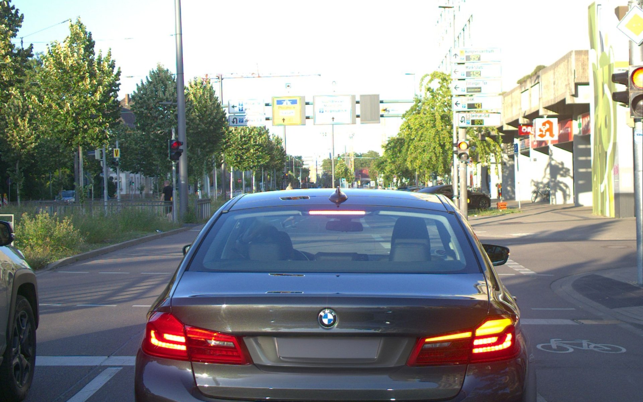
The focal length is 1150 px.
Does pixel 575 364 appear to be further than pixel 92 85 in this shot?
No

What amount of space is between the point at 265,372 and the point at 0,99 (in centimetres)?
2265

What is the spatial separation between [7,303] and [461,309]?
11.9 ft

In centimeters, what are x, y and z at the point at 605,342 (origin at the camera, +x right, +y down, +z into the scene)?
(277, 140, 1109)

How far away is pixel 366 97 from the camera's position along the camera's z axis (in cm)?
7502

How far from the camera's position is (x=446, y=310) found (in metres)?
4.50

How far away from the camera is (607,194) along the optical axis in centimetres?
4510

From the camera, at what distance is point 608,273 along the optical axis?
19243mm

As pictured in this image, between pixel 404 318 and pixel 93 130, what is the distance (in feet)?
103

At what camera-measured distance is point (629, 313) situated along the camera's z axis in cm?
1353

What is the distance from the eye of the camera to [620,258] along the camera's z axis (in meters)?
22.7

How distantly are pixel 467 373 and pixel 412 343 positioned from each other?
0.30 m

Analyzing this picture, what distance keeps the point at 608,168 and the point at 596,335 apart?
34.2 meters

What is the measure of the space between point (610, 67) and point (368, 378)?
40.7 m

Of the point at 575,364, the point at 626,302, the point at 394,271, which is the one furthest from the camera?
the point at 626,302

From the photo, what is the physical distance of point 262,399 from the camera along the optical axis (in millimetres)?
4560

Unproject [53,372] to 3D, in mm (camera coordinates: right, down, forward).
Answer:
(-2105, 1381, 9099)

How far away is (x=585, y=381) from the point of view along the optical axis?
8.98m

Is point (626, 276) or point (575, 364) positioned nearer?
point (575, 364)

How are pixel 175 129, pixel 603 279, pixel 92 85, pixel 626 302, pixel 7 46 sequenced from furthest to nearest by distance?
pixel 175 129 > pixel 92 85 > pixel 7 46 > pixel 603 279 > pixel 626 302

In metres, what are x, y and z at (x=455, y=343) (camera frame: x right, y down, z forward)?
(0.53, 0.57, 4.48)

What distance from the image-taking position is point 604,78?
147ft
